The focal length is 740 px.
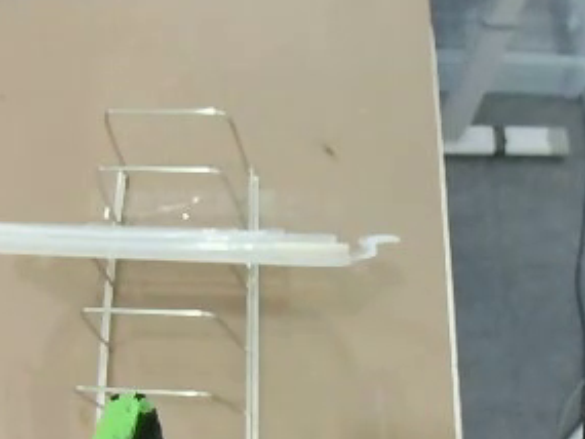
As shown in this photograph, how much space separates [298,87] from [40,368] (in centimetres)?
25.0

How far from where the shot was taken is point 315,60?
51.1 cm

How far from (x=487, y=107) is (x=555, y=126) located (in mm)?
151

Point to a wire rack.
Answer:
(177, 284)

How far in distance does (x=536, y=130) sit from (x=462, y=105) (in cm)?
25.4

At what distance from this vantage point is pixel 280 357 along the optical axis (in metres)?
0.439

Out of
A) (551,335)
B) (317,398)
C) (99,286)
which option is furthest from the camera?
(551,335)

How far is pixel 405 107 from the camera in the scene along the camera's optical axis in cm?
49.7

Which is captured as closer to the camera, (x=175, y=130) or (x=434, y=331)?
(x=434, y=331)

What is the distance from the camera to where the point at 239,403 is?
0.430m

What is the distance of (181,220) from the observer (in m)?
0.472

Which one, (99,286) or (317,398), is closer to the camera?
(317,398)

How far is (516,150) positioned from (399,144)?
1.022 metres

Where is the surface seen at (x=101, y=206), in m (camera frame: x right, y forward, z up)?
(-0.124, 0.477, 0.009)

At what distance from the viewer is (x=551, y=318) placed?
1361 mm

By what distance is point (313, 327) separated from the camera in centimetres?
44.5

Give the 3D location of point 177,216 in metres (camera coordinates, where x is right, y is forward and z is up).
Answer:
(-0.073, 0.473, 0.002)

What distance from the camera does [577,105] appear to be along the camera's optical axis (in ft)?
4.971
